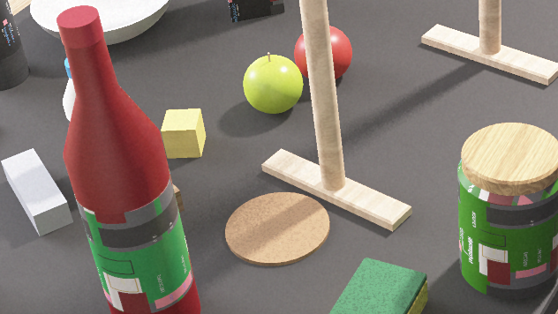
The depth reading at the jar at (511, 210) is 0.85 metres.
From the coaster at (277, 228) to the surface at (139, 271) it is 0.18 metres.
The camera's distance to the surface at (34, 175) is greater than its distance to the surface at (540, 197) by 0.24 metres.
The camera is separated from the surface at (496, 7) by 1.15 metres.
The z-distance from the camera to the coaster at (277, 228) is 1.02 metres.
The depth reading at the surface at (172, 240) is 0.88 metres.
